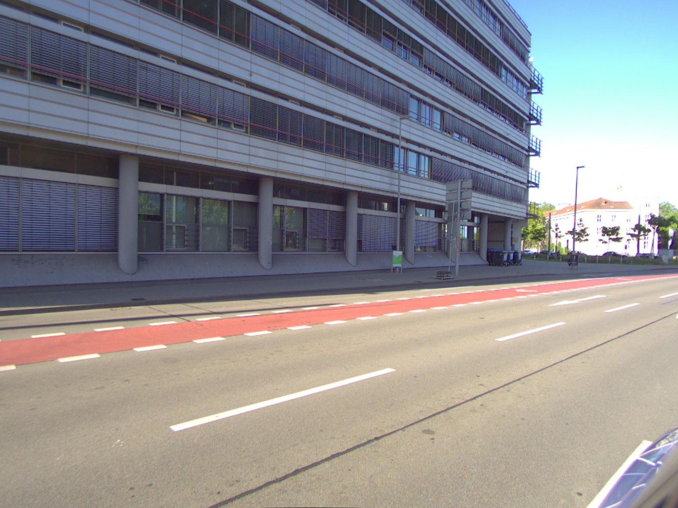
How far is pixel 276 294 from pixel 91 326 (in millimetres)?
6915

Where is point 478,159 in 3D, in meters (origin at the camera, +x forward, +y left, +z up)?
(33.01, -10.64, 6.97)

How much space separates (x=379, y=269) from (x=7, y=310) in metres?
18.1

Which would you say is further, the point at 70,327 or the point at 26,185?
the point at 26,185

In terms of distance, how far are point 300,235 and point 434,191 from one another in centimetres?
1127

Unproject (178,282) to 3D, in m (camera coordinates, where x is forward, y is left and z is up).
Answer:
(15.02, 5.86, -1.00)

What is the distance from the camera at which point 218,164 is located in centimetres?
1577

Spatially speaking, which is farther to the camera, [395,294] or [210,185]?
[210,185]

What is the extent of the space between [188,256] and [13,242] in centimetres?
558

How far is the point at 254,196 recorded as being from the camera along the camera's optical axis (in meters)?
18.3

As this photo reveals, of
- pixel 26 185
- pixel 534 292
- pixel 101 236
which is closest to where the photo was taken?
pixel 26 185

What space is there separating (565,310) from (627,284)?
1178cm

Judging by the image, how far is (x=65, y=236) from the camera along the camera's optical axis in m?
12.9

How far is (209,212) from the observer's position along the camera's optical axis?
56.6 ft

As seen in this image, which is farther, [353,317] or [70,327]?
[353,317]

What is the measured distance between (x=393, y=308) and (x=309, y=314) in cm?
238

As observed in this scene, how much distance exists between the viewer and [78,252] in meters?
13.1

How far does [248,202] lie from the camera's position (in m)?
18.6

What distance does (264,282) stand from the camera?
16053 mm

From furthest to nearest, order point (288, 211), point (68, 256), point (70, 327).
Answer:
1. point (288, 211)
2. point (68, 256)
3. point (70, 327)

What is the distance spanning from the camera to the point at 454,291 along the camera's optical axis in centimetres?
1637

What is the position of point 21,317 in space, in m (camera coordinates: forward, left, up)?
(8.75, 6.90, -1.33)

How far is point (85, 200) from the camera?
13.3 m
